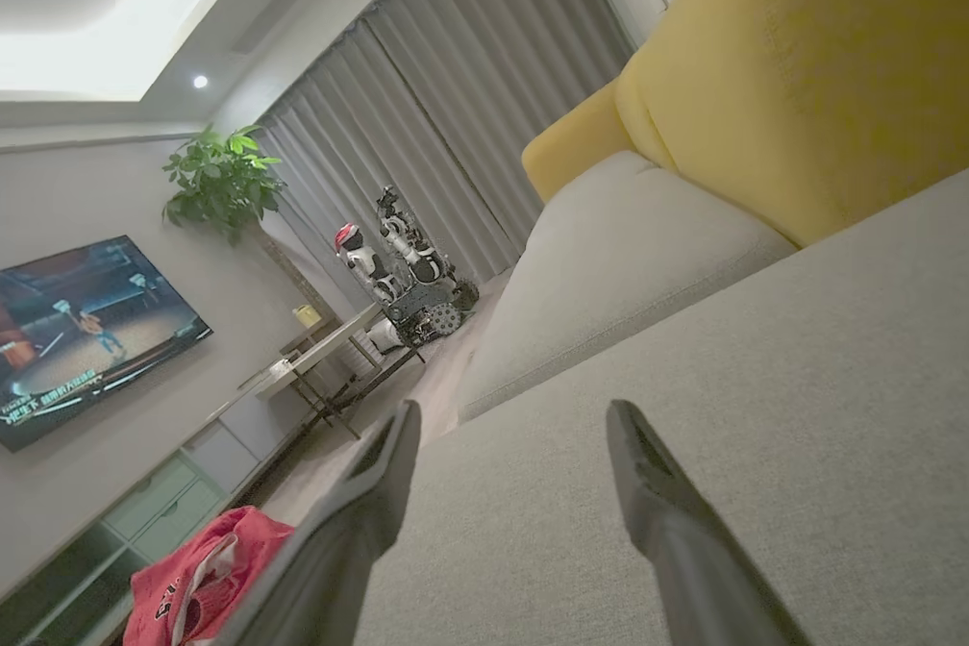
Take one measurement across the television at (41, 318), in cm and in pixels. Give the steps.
Real size ≈ 73.9 cm
Endpoints: (11, 268), (93, 405)
Apparent size = √((93 − 11)² + (405 − 268)²) = 160 px
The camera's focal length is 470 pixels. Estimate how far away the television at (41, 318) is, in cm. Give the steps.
Depth = focal length × real size ÷ apparent size = 470 × 73.9 ÷ 160 = 217.1 cm
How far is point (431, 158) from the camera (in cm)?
366.0
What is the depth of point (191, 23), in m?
2.60
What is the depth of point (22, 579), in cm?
151.7
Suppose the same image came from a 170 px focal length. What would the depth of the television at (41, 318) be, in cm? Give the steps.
Depth = focal length × real size ÷ apparent size = 170 × 73.9 ÷ 160 = 78.5 cm
